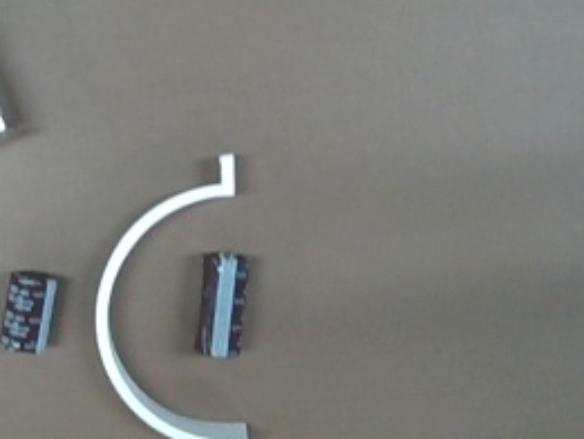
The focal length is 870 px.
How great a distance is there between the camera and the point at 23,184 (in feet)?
1.739

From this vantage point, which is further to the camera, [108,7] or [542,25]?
[542,25]

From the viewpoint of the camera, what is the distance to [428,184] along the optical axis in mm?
571

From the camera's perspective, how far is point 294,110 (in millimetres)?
553

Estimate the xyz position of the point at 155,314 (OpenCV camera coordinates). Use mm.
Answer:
(-88, 61, 551)

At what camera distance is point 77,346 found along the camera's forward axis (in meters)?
0.544

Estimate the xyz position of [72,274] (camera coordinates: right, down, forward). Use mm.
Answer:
(-140, 35, 540)

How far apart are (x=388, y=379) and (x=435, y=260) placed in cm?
8.2

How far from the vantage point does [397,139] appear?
1.856 feet

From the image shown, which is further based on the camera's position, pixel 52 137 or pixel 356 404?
pixel 356 404

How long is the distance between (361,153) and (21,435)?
28.4 cm

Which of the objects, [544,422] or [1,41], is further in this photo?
[544,422]

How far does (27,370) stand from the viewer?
541mm

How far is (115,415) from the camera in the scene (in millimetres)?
552

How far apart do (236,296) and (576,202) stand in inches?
8.97

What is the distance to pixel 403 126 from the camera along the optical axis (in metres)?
0.566

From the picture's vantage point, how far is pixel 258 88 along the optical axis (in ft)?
1.800

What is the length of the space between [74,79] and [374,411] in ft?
0.941

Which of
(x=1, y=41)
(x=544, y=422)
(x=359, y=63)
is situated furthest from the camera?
(x=544, y=422)

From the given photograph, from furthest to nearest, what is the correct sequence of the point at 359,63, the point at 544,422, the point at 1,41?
1. the point at 544,422
2. the point at 359,63
3. the point at 1,41

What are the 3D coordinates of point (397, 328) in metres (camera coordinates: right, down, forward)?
(0.065, 0.070, 0.577)

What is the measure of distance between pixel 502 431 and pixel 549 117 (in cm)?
20.4

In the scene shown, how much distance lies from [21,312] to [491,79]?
0.327 meters
